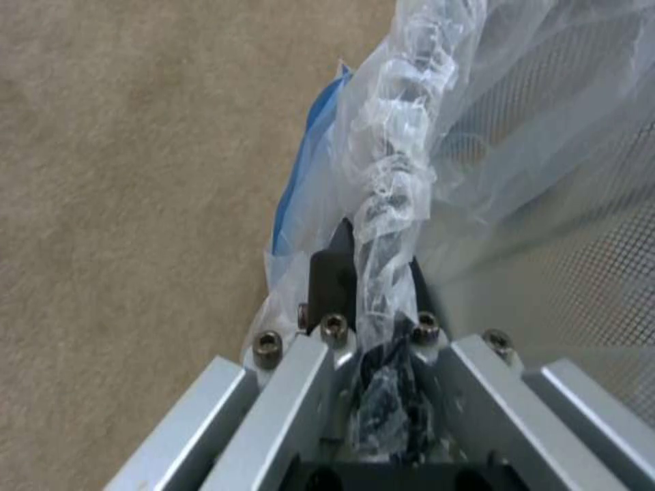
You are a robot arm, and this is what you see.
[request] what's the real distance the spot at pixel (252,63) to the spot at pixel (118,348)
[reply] around 28.8 centimetres
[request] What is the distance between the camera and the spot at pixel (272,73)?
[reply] around 42.5 centimetres
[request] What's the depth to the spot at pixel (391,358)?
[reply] around 9.9 centimetres
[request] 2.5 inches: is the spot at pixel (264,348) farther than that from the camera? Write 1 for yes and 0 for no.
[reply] 1
